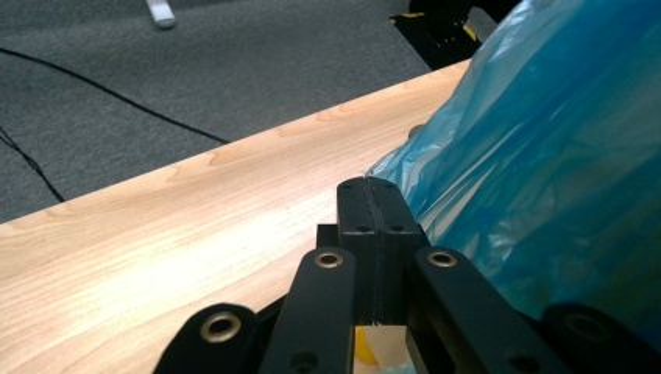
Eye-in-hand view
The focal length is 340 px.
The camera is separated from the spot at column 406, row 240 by 8 centimetres.
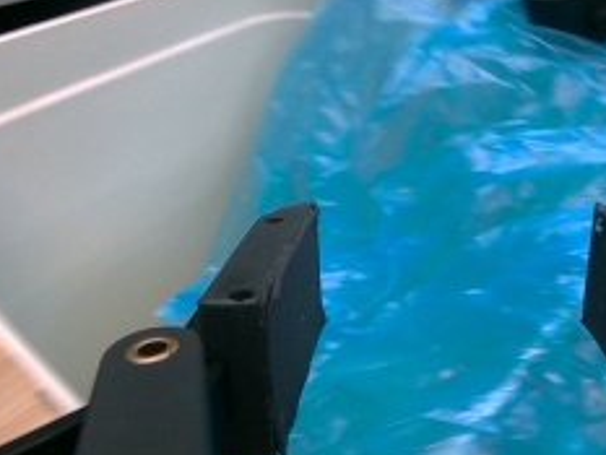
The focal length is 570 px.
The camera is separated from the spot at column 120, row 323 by 25 centimetres.
